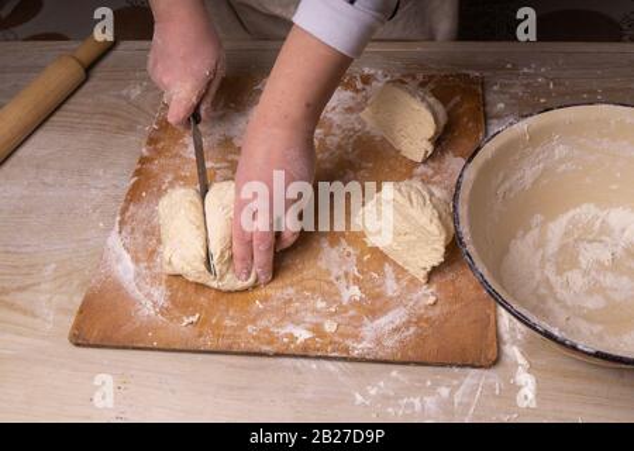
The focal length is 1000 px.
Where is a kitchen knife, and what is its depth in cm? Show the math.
Pixel: (202, 181)
Edge pixels: (195, 112), (214, 276)
Size in the image = √((214 - 195)² + (276 - 112)²) = 165 px
Actual size ≈ 17.0 cm
Distance = focal length · actual size / size in the image = 1000 · 17.0 / 165 = 103.0 cm
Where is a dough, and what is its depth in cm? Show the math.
Pixel: (195, 240)
Edge pixels: (183, 188), (217, 289)
Size in the image = √((217 - 183)² + (289 - 188)²) = 107 px
Actual size ≈ 10.5 cm
Distance = focal length · actual size / size in the image = 1000 · 10.5 / 107 = 98.1 cm
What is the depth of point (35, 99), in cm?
115.5
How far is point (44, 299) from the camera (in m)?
1.007
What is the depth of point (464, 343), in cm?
93.1
